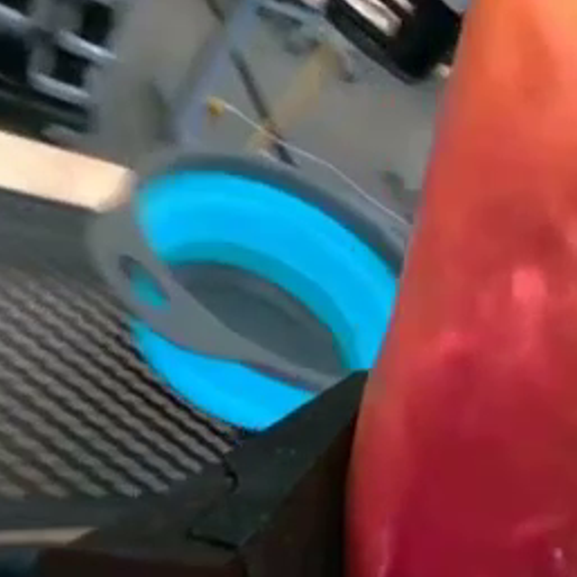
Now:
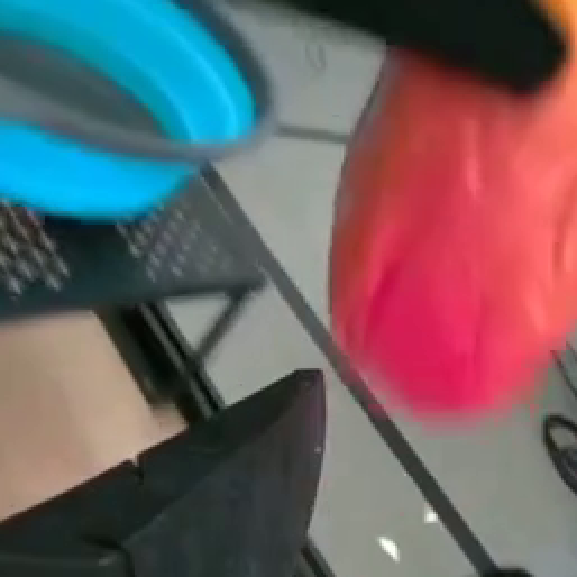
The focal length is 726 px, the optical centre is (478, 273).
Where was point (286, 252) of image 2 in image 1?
hidden
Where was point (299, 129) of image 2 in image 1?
hidden
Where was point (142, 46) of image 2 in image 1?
[336, 282]
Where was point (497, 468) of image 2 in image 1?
out of view
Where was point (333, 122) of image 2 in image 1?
hidden
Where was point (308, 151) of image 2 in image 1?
hidden
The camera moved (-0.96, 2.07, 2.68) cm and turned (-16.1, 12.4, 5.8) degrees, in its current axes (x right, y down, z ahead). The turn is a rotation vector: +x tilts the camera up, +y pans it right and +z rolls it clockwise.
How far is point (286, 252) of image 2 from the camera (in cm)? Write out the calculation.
In image 1: hidden, so can't triangulate
Depth ≈ 218.1 cm
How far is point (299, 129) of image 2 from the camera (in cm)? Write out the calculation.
In image 1: hidden, so can't triangulate
Depth ≈ 277.8 cm
